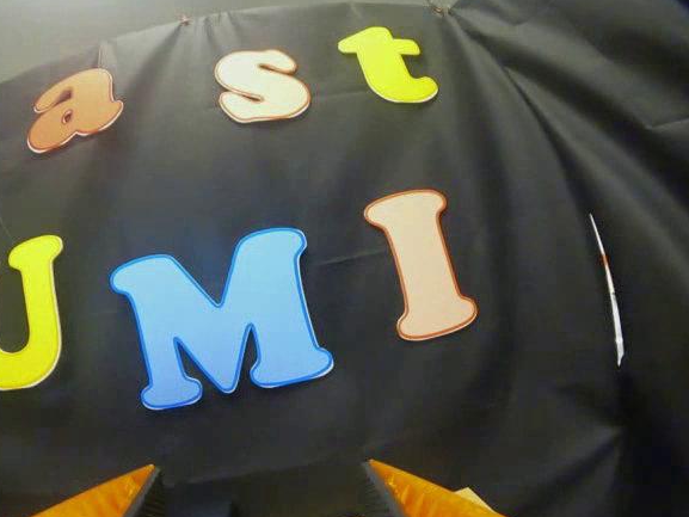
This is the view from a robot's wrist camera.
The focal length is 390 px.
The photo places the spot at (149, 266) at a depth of 60.7 centimetres.
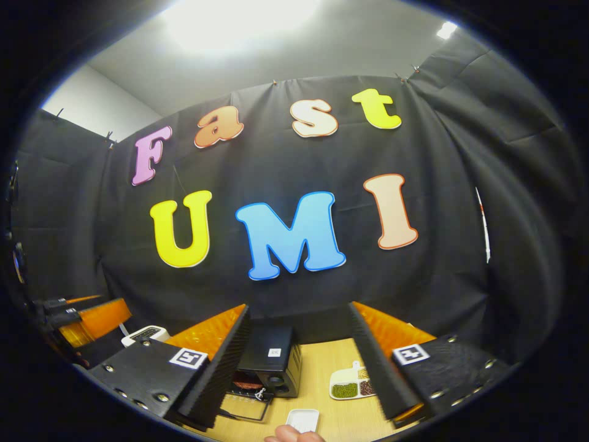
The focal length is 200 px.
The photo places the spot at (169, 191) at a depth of 71.8 centimetres.
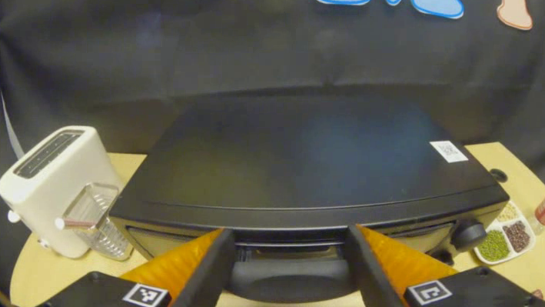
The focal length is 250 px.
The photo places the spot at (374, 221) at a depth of 15.0 centimetres.
